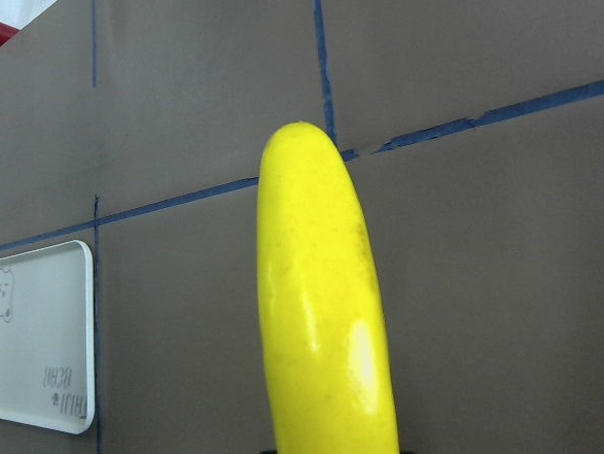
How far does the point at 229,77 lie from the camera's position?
1.775 ft

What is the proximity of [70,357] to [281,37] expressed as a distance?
0.532 meters

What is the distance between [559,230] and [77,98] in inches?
27.28

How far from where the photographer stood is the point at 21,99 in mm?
851

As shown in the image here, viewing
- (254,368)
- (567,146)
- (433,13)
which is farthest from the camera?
(254,368)

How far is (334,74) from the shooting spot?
458 mm

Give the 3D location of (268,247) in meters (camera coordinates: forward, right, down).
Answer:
(0.157, -0.011, 0.007)

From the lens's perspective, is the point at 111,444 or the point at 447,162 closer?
the point at 447,162

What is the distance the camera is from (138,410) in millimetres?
590

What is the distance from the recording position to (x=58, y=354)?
70.6cm

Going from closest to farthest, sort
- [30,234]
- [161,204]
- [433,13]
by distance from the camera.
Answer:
[433,13]
[161,204]
[30,234]

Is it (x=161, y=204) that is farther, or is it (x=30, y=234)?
(x=30, y=234)

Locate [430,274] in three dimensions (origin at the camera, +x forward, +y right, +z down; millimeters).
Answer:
(389, 105, 39)

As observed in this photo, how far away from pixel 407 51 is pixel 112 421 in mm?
566

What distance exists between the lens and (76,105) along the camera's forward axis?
2.411 feet

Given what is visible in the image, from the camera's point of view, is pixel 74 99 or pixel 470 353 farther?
pixel 74 99

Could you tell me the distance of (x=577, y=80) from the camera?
0.338 m

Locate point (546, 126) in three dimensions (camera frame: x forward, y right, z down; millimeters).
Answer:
(348, 178, -73)

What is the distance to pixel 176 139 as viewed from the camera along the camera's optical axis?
58.7 centimetres

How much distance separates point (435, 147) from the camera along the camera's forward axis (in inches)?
15.52

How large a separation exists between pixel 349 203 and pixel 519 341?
0.245 m

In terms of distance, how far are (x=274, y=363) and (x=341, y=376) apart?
0.072ft

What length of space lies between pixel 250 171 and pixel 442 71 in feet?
0.720
